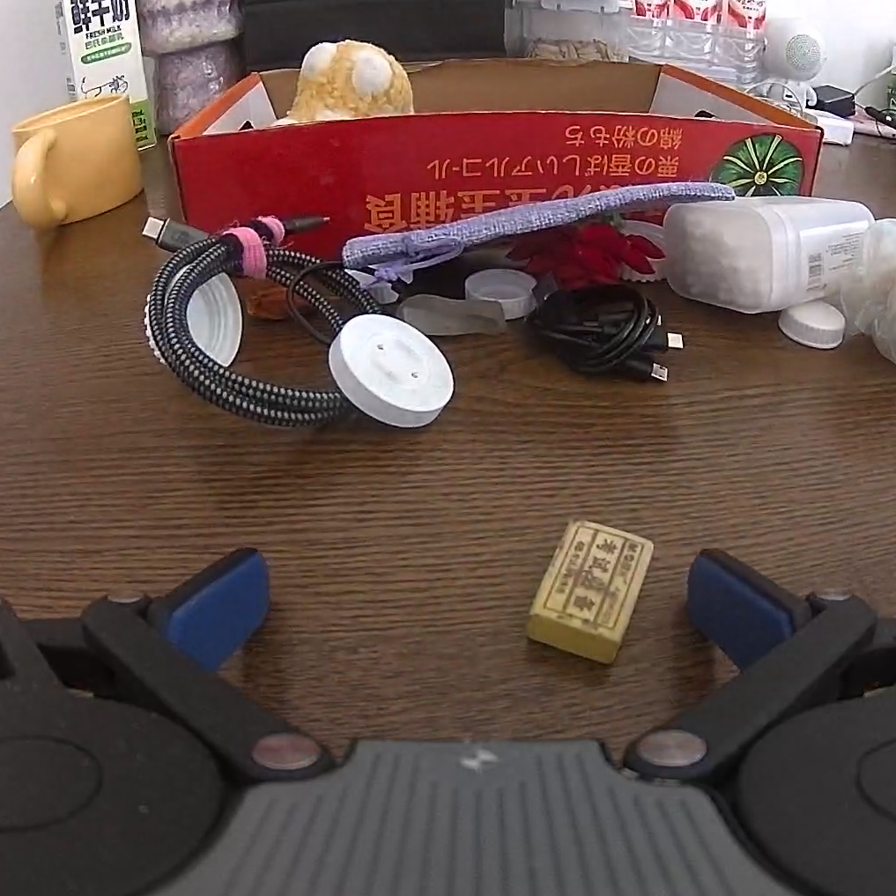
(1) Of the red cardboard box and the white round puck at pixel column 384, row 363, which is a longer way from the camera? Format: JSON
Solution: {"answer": "red cardboard box"}
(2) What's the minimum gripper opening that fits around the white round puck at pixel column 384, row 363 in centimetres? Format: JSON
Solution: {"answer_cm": 4.0}
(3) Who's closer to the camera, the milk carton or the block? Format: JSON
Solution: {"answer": "block"}
